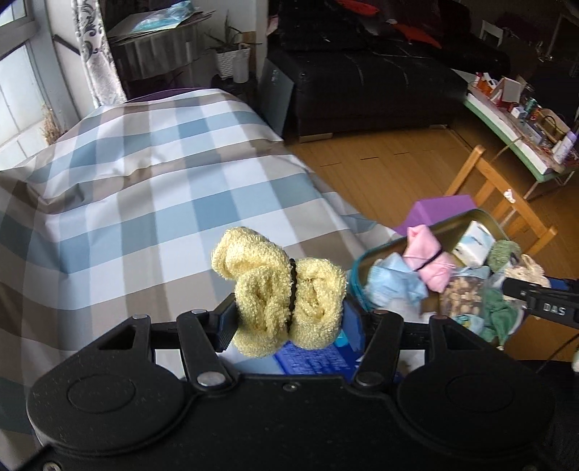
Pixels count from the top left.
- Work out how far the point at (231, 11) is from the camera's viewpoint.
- 74.8 centimetres.
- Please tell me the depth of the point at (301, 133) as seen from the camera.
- 101.4 centimetres.
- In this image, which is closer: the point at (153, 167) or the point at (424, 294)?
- The point at (424, 294).
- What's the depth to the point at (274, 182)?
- 41.3 centimetres.
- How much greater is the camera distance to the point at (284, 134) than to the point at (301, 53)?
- 23.4 centimetres.
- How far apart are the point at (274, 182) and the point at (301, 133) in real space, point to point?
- 68.6 centimetres.
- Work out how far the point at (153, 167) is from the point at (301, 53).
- 75.7 centimetres.
